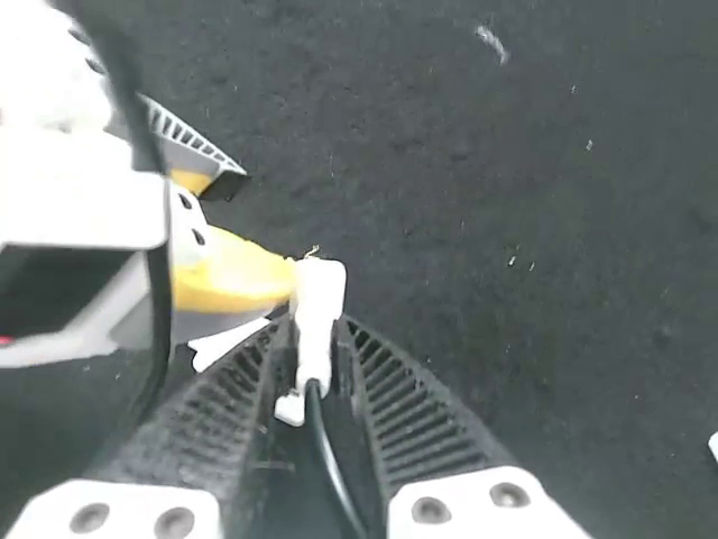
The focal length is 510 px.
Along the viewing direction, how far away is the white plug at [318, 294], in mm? About 130 mm.
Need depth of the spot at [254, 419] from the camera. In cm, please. About 9.2 cm.
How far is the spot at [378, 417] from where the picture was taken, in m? About 0.093 m.
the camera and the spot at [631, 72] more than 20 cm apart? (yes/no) Yes.
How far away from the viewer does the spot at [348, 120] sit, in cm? About 25.9 cm.
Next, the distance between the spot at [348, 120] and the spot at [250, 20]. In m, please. About 0.078 m.
